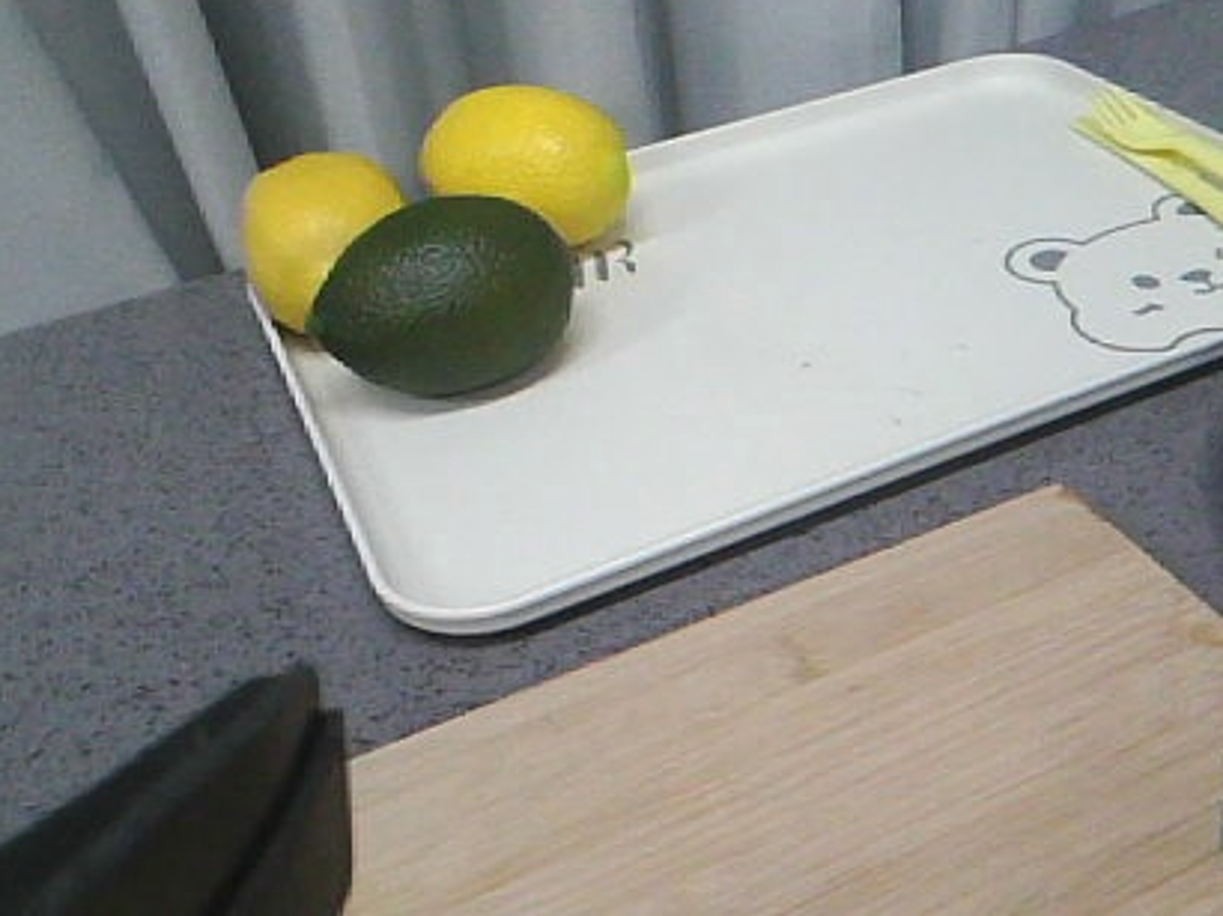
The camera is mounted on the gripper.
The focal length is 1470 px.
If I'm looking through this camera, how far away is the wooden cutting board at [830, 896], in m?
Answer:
I'd estimate 0.308 m.
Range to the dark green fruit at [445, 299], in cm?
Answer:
I'd say 47.3 cm.
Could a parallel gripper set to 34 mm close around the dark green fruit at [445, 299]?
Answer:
no
